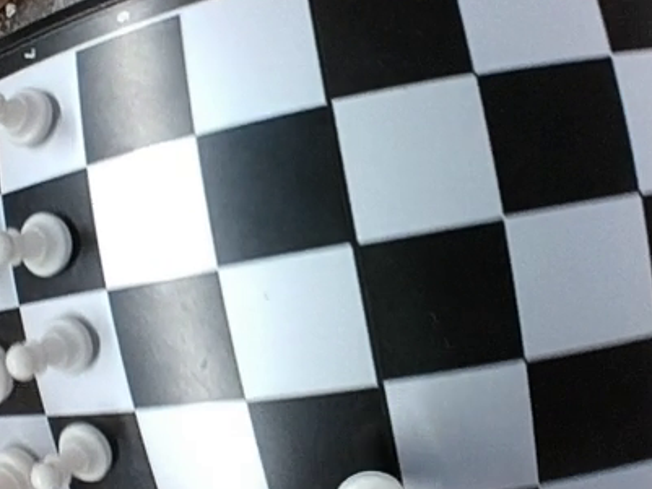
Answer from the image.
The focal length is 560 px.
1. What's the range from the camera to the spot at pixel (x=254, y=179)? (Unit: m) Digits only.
0.124
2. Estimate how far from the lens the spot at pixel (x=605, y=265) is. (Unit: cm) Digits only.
11.0
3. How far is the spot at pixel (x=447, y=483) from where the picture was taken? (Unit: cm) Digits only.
11.9
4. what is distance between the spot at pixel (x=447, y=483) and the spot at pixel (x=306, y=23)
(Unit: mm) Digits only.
111
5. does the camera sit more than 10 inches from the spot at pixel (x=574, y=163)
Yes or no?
No
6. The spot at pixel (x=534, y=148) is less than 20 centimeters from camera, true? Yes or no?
Yes
